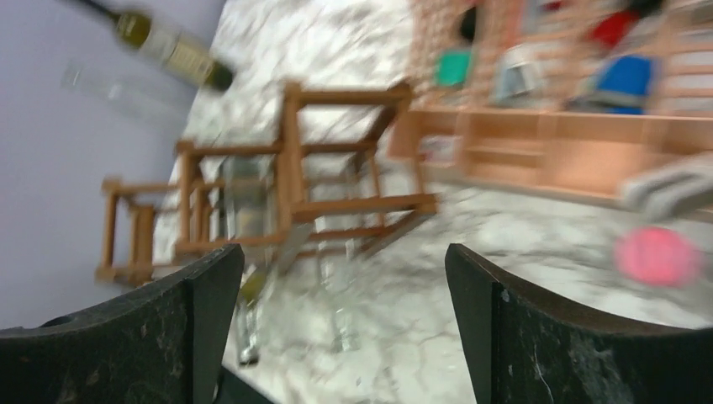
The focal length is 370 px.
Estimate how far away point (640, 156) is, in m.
0.34
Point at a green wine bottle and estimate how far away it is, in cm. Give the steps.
Pixel: (159, 42)
Endpoints: (141, 55), (158, 23)
Size in the image = sqrt((158 - 141)^2 + (55 - 23)^2) = 36 px
Actual size ≈ 6.2 cm
Depth = focal length * actual size / size in the image = 370 * 6.2 / 36 = 63.7 cm
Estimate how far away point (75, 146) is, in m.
0.69
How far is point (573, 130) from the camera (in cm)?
35.9
